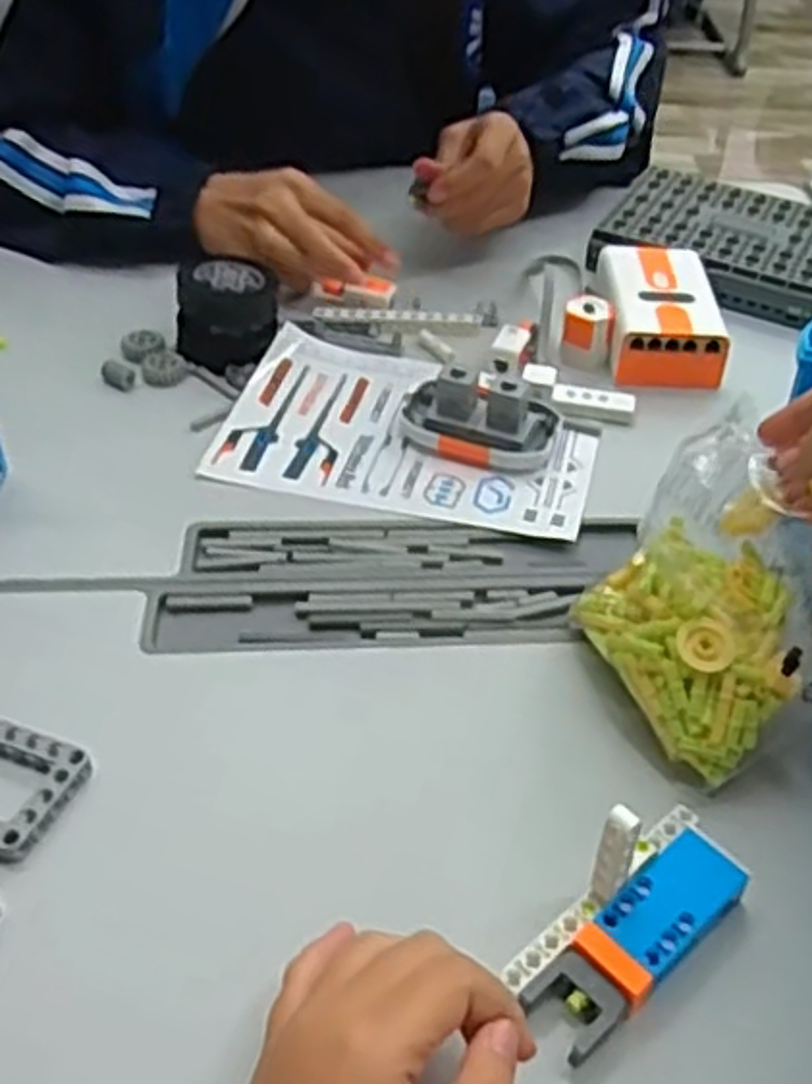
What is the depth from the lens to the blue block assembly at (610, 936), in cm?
39.3
